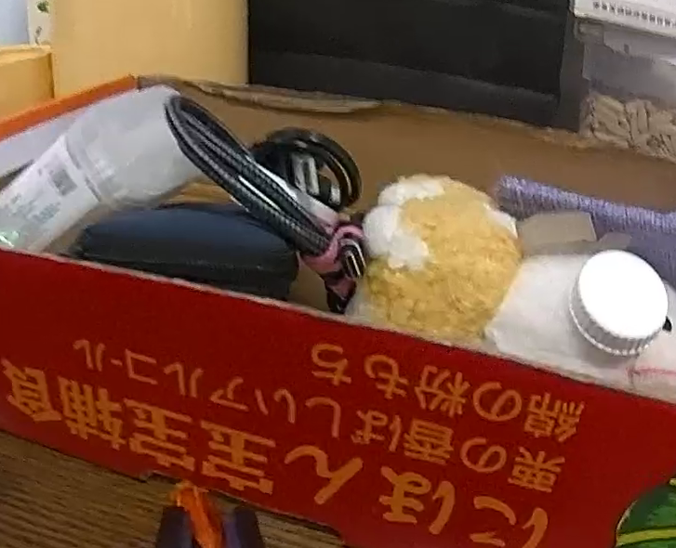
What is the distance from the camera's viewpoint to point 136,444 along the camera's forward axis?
0.578 ft

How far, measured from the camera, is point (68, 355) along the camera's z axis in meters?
0.168

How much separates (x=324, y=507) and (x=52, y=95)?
406mm

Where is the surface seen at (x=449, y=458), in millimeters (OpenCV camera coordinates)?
(25, 40, 148)

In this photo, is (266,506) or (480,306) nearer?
(266,506)

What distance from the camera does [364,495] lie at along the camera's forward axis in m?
0.160

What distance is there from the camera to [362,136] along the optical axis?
35.6 cm

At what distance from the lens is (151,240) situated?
209 millimetres

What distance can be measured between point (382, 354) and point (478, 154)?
22.4 cm

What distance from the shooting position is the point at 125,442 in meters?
0.178

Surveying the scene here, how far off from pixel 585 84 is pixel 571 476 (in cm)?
40.9

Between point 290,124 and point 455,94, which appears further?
point 455,94

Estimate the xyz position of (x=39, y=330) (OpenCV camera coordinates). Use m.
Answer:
(-0.077, 0.014, 0.168)

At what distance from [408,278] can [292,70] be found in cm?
37.7

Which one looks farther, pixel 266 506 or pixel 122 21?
pixel 122 21

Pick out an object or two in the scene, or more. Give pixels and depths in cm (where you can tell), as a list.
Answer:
- dark case (188,246): 20.7 cm
- clear tube (94,163)
- braided cable (253,174)
- purple cloth (633,228): 21.1 cm
- small orange scrap (195,508)
- white-capped bottle (620,302): 18.4 cm

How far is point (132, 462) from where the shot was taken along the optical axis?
181mm

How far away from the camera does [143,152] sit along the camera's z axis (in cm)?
24.9
